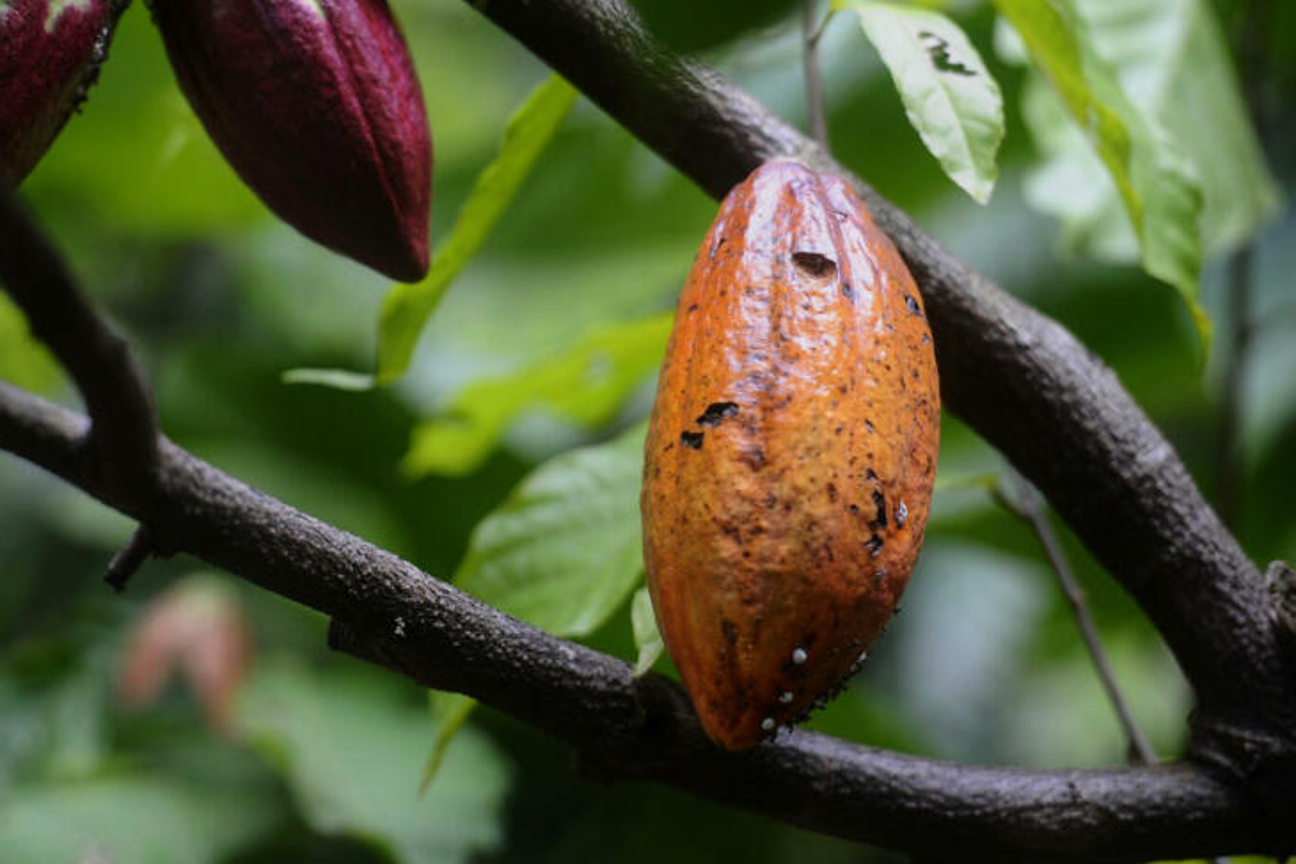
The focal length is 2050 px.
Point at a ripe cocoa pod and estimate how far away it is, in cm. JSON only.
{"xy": [787, 451], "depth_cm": 55.4}
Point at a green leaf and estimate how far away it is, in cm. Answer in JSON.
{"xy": [1076, 71], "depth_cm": 70.5}
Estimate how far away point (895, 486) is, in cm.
56.2
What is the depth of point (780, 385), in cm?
56.1
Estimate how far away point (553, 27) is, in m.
0.65
